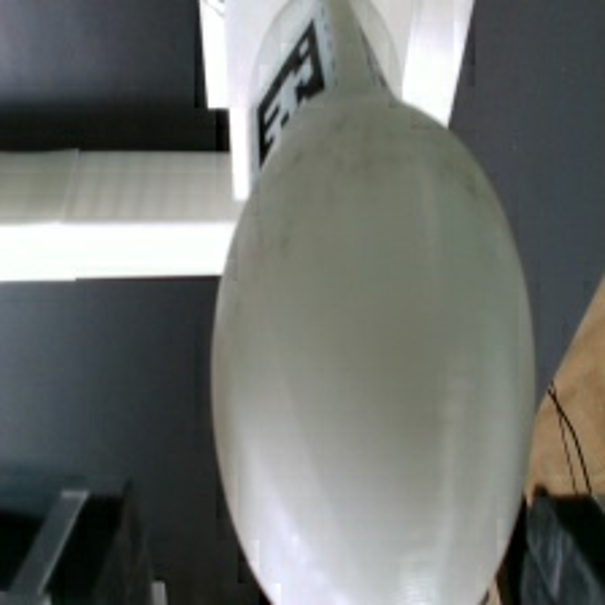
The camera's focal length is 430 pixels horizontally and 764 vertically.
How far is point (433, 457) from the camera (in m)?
0.061
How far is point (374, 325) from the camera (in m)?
0.062
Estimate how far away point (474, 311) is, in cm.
6.4
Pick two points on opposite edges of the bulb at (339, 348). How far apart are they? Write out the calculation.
Actual size ≈ 5.4 cm
Edge pixels: (214, 348), (530, 348)
Size in pixels = 530 - 214 = 316 px
